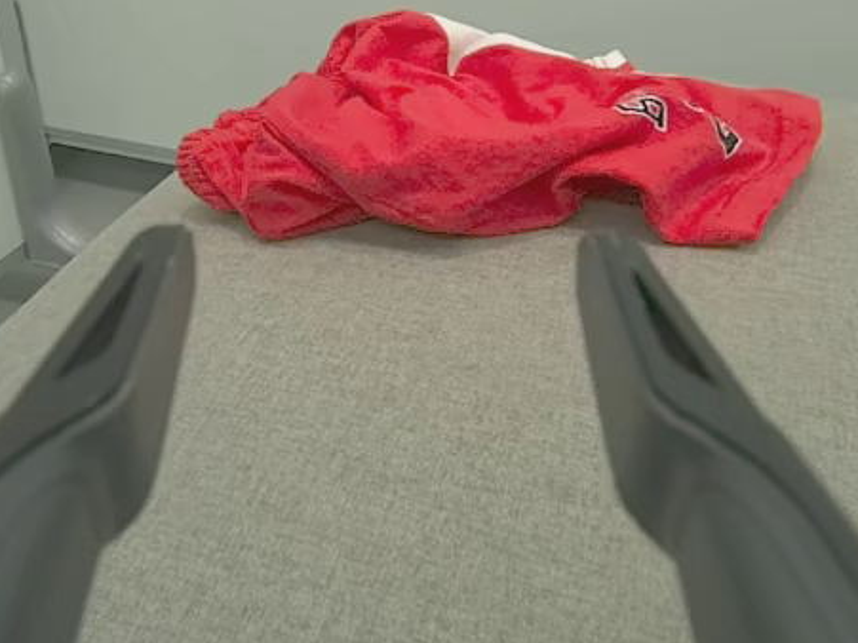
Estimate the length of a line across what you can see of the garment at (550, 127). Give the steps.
Physical size ~ 25.7 cm
Edge pixels: (216, 123), (819, 131)
Size in the image = sqrt((819 - 216)**2 + (131 - 123)**2) = 603 px
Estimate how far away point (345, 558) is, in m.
0.249
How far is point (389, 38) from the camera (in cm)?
44.7
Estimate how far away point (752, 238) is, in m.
0.346
